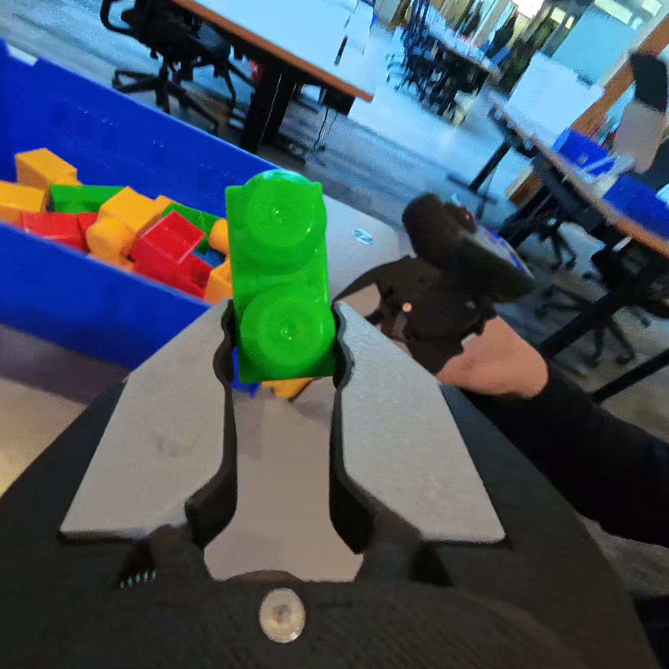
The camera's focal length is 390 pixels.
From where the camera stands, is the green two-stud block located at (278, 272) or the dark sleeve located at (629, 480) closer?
the green two-stud block

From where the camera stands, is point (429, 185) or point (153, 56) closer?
point (153, 56)

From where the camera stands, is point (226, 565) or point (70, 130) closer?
point (226, 565)

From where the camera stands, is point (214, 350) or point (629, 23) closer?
point (214, 350)

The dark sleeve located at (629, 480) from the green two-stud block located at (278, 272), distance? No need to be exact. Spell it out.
forty-eight centimetres

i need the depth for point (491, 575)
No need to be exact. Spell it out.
six centimetres

